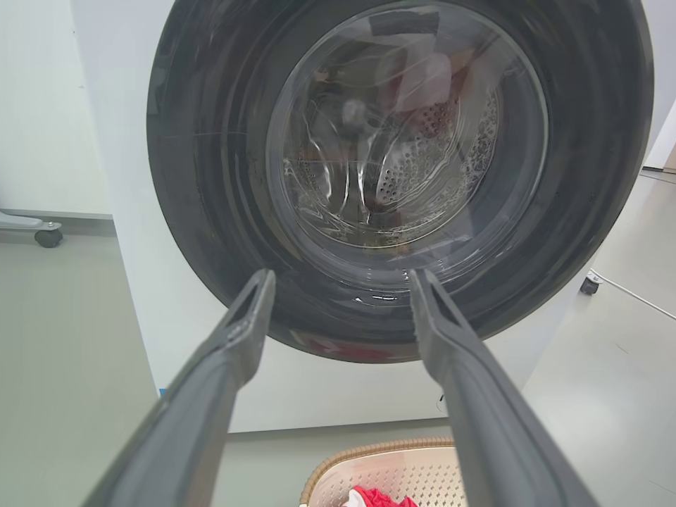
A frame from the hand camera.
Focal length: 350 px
the point at [106, 69] depth value - 291 mm
depth at the point at [152, 29] - 276 mm
the point at [82, 456] depth - 454 mm
the point at [86, 25] distance from viewpoint - 271 mm
far object the point at [75, 357] vs the point at [432, 117] - the point at [75, 357]
